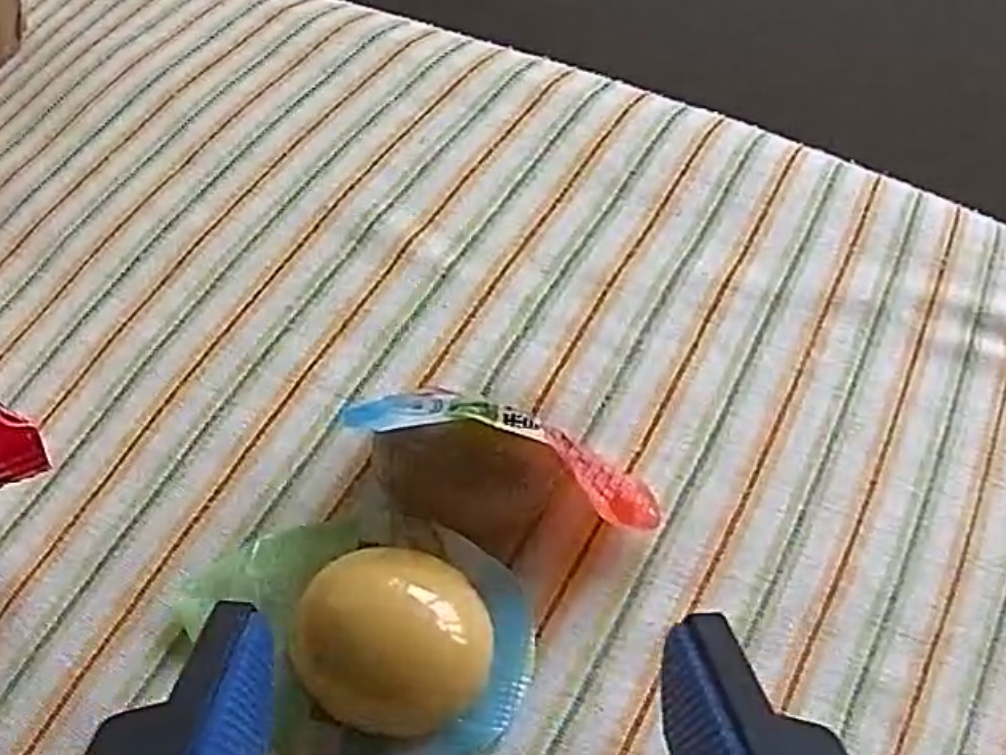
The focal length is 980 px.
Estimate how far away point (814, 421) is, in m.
0.160
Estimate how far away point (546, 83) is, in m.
0.217
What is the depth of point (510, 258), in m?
0.184
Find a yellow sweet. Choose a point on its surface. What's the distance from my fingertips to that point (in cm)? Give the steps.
Where the fingertips would meet: at (465, 653), depth ≈ 12.9 cm
Yellow sweet: at (393, 639), depth ≈ 12.3 cm
Forward = object depth − fingertip depth = 12.3 − 12.9 = -0.6 cm
Right of the fingertips ≈ -0.9 cm
Down from the fingertips ≈ -0.4 cm
Straight-line distance = √(forward² + right² + down²) = √((-0.6)² + (-0.9)² + (-0.4)²) = 1.2 cm
